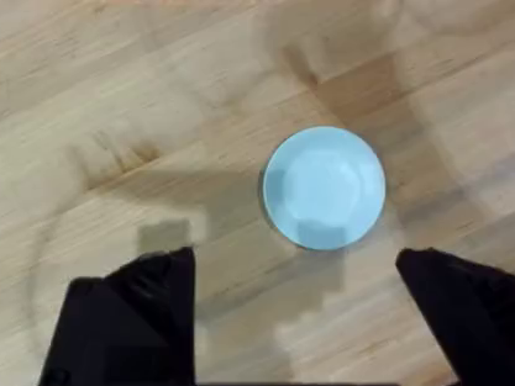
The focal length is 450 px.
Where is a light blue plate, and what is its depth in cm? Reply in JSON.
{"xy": [322, 189], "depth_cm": 42.2}
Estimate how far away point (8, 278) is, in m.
0.414
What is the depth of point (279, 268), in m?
0.427
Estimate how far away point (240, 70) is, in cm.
42.1
